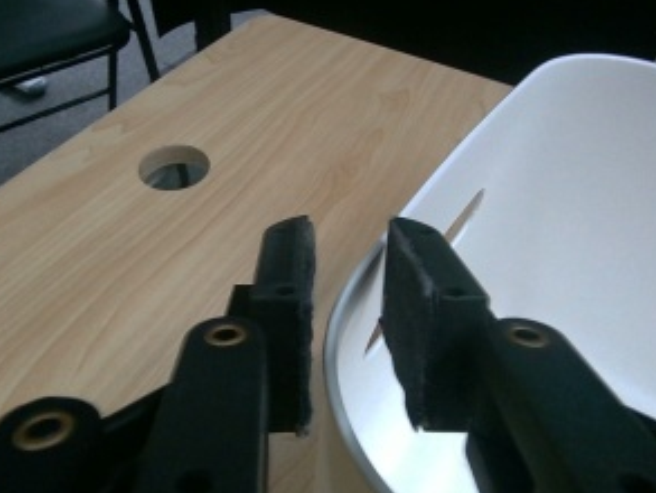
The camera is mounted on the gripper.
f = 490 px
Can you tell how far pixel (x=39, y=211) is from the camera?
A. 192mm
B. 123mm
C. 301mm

C.

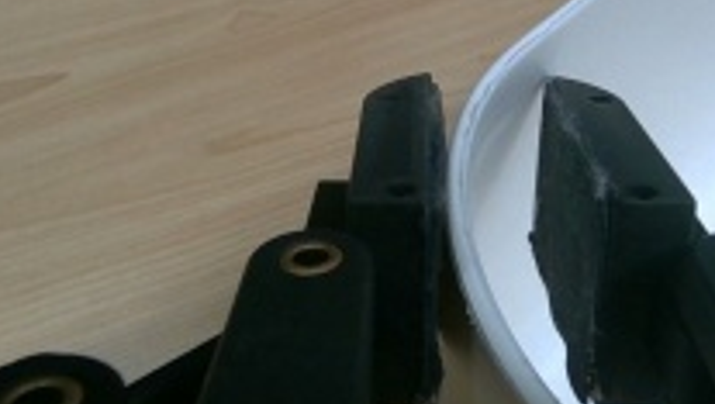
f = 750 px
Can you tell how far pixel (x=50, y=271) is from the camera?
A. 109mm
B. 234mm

B.

